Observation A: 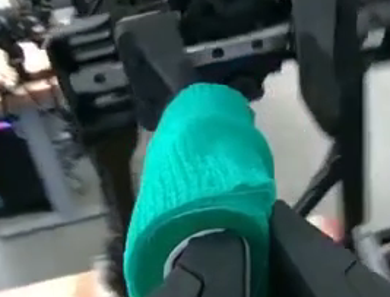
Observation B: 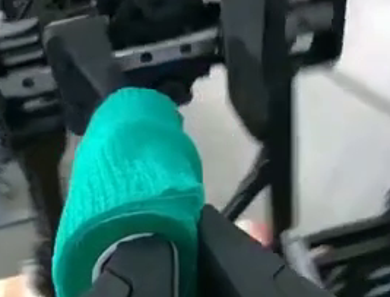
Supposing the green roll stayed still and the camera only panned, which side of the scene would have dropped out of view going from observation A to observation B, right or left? left
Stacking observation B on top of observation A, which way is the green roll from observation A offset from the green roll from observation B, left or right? right
